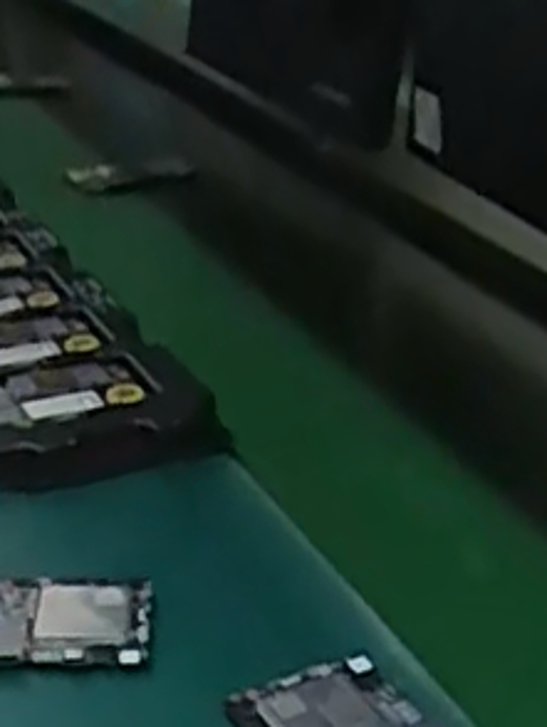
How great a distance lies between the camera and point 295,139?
4.127 feet

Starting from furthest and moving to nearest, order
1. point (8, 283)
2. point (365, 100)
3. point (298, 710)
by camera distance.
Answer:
1. point (365, 100)
2. point (8, 283)
3. point (298, 710)

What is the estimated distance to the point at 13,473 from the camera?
0.723m

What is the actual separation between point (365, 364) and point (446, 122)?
0.909 feet

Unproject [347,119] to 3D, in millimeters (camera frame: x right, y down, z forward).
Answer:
(61, -202, 1204)

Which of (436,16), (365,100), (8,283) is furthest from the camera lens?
(365,100)

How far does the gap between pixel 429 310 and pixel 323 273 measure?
0.327ft

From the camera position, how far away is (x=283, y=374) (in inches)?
51.85

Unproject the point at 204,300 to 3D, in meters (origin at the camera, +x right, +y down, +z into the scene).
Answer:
(-0.064, -0.057, 1.275)

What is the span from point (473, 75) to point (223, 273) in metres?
0.306

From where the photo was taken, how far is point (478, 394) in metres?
1.283

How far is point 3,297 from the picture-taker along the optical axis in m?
0.939

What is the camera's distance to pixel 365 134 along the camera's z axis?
120.7 centimetres

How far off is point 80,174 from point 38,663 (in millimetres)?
773

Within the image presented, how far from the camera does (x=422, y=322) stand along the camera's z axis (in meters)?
1.261

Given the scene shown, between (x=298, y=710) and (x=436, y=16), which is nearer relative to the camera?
(x=298, y=710)

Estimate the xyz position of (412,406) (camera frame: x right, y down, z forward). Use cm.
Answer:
(12.8, 4.1, 130.4)

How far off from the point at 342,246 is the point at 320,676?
715 millimetres

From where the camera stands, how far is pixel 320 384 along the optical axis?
1316mm

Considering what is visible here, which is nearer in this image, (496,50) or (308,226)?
(496,50)

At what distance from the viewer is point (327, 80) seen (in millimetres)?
1188

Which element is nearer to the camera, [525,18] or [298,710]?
[298,710]

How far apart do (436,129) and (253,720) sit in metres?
0.676
